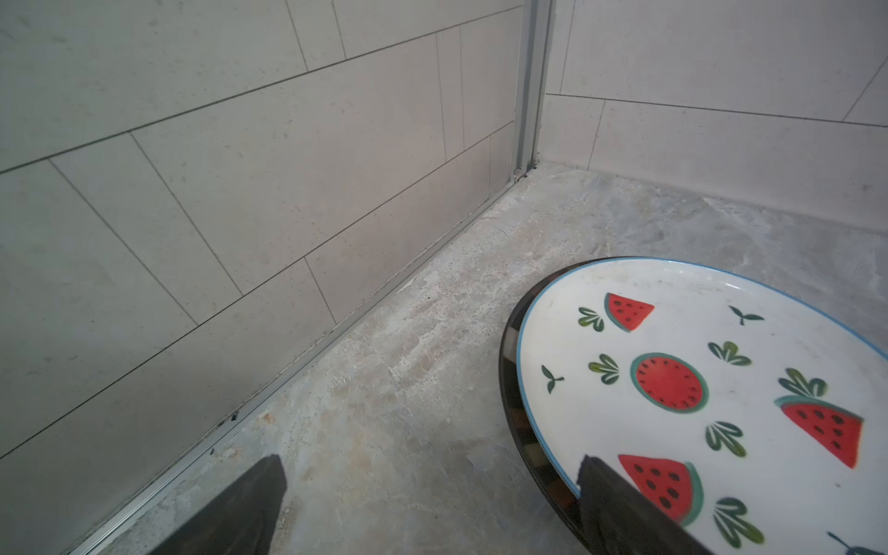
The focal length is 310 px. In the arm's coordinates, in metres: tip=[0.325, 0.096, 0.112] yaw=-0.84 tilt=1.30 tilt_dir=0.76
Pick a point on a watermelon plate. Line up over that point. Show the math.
Watermelon plate: at (696, 384)
Spot straight below the gripper: (444, 551)
Offset right in the image: about 0.160 m
Offset up in the image: about 0.069 m
Image right, in the arm's axes = (cos(yaw), sin(yaw)) = (cos(-0.84), sin(-0.84)) = (0.667, -0.745)
Image up, in the arm's axes = (-sin(yaw), cos(yaw)) = (0.745, 0.667)
Move = offset right * image right + offset up * image up = 0.160 * (0.667, -0.745) + 0.069 * (0.745, 0.667) = (0.158, -0.073) m
Target = tip + move = (0.325, 0.096) + (0.158, -0.073) = (0.483, 0.023) m
Distance to move = sqrt(0.158^2 + (-0.073)^2) = 0.174 m
Lined up to begin with (within 0.02 m)? 0.174 >= 0.02, so no
